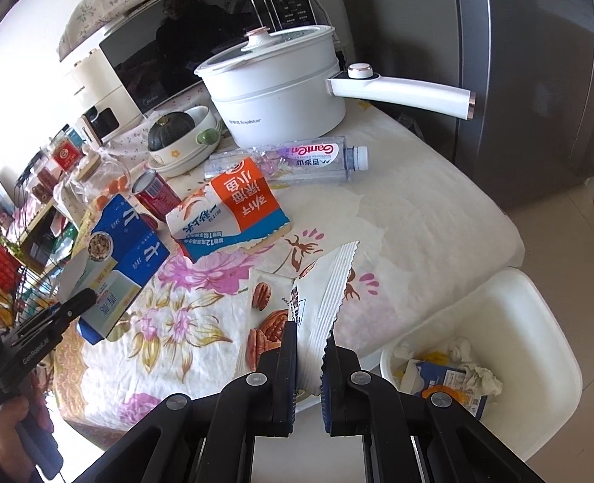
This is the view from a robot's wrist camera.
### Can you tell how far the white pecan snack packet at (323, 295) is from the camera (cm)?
11 cm

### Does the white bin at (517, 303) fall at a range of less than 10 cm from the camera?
no

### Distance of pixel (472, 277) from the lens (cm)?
21 cm

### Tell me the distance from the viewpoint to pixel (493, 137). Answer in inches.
13 in

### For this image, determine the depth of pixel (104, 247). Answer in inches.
8 in

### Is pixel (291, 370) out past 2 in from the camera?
yes

